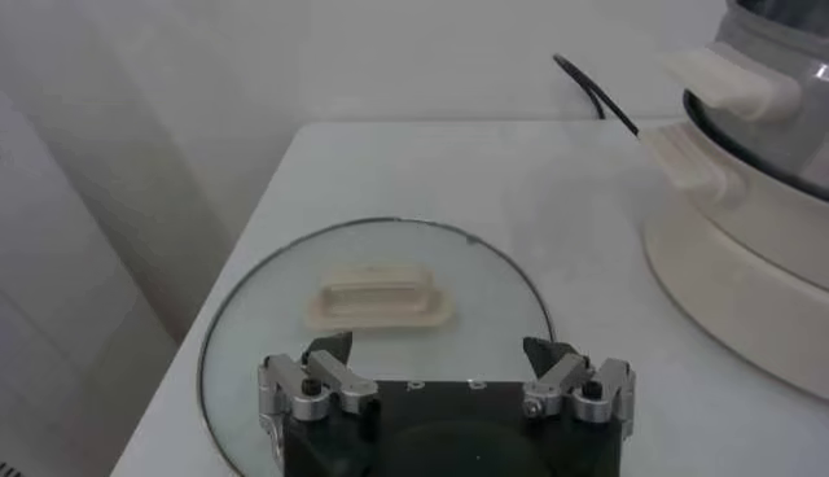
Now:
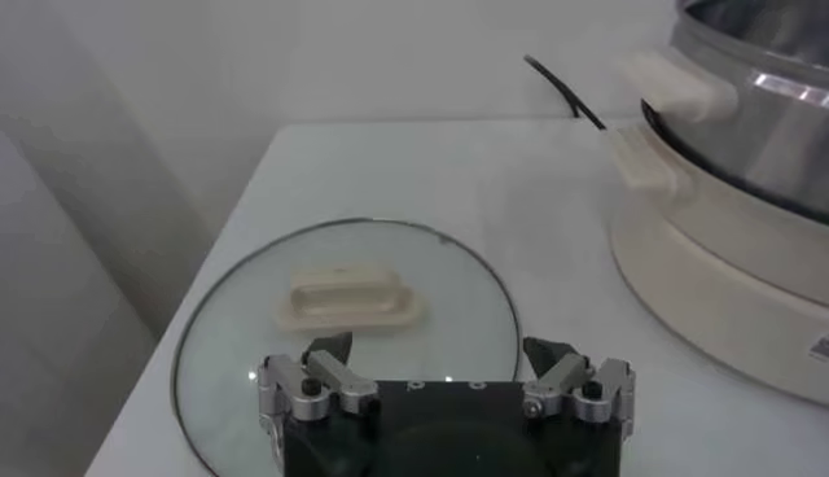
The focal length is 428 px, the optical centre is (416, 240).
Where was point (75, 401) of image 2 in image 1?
[95, 398]
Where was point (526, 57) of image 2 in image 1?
[555, 56]
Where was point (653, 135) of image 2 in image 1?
[699, 134]
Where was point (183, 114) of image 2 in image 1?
[206, 113]
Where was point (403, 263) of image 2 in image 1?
[431, 264]
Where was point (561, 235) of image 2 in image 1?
[592, 237]
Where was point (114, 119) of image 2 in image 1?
[138, 118]
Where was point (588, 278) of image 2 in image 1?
[622, 281]
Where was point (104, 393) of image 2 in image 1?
[122, 391]
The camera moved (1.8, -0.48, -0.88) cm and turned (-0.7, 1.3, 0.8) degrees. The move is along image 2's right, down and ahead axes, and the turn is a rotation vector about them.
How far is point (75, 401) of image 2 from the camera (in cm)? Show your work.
Match in image 1: (95, 398)
Lens distortion: small
Without the rotation = (95, 398) rotated by (0.7, -1.3, -0.8) degrees = (83, 399)
Disparity in x = 83 - 75 = 8 px, too small to triangulate
Estimated depth ~ 60.0 cm
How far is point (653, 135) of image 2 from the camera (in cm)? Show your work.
Match in image 1: (699, 134)
Lens distortion: small
Without the rotation = (699, 134) rotated by (0.7, -1.3, -0.8) degrees = (685, 126)
Disparity in x = 685 - 653 = 32 px
Pixels from centre = 685 - 416 = 269 px
Depth = (focal length * move right - pixels from centre * move ahead) / disparity = (428 * 1.8 - 269 * (-0.88)) / 32 = (770.4 - (-236.72)) / 32 = 1007.12 / 32 = 31.5 cm
